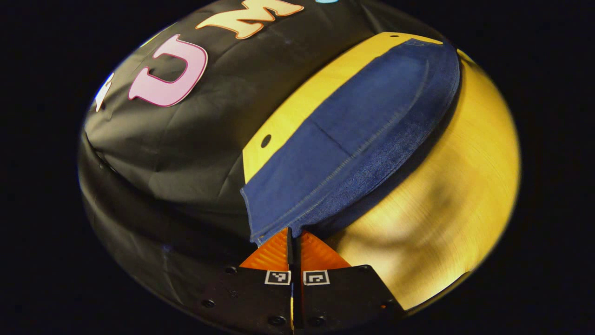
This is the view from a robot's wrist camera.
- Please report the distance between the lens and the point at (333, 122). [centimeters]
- 29.7 cm from the camera.
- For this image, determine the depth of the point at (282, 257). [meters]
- It's 0.089 m away.
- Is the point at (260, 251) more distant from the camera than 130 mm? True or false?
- false
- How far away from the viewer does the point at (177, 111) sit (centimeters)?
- Approximately 37.7 cm.
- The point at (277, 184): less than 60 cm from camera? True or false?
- true
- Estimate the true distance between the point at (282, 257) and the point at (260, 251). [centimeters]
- About 1.9 cm, straight-line.
